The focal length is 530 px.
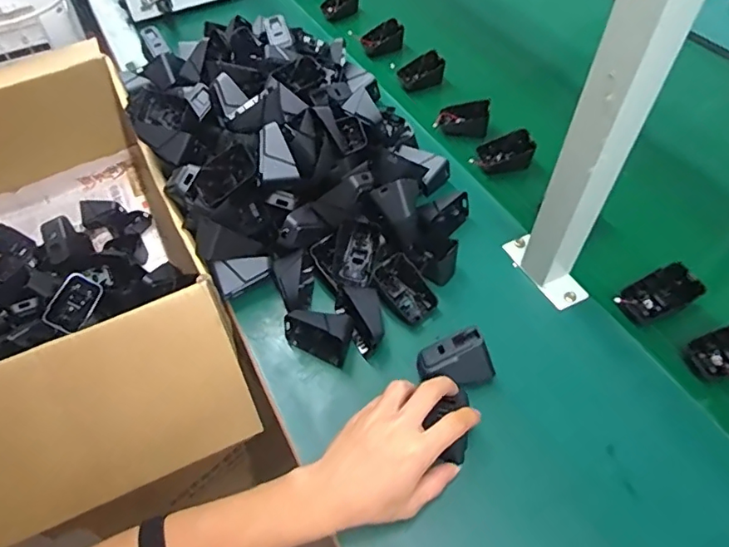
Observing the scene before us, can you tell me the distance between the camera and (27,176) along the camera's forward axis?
2.832 feet

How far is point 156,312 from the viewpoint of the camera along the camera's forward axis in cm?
50.8

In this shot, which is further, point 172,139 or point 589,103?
point 172,139

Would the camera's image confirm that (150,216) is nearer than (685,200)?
No

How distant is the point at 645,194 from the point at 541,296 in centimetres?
25.4

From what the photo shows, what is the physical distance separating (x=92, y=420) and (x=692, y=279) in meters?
0.616

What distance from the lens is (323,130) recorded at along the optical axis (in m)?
0.609

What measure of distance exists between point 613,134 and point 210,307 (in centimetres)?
39.2

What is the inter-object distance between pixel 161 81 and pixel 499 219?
49.6 centimetres

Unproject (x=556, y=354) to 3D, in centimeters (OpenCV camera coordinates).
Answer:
(19.5, 8.3, 55.3)

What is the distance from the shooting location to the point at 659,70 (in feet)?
1.290

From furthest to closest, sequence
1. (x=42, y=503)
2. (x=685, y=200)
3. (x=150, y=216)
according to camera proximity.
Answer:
(x=150, y=216), (x=685, y=200), (x=42, y=503)

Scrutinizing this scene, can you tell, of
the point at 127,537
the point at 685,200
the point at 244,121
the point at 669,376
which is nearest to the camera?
the point at 127,537

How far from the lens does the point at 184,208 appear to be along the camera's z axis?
0.598m

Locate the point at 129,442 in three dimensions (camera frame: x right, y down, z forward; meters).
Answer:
(-0.224, 0.161, 0.491)

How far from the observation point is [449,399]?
0.498m

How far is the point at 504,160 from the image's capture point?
716 millimetres

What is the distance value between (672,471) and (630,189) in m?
0.381

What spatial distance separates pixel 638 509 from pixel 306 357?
328mm

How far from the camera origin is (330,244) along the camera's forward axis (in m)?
0.592

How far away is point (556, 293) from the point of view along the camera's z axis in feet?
1.945

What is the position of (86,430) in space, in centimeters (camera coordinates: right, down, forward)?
(-25.5, 14.3, 47.1)

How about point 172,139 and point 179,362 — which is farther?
point 172,139
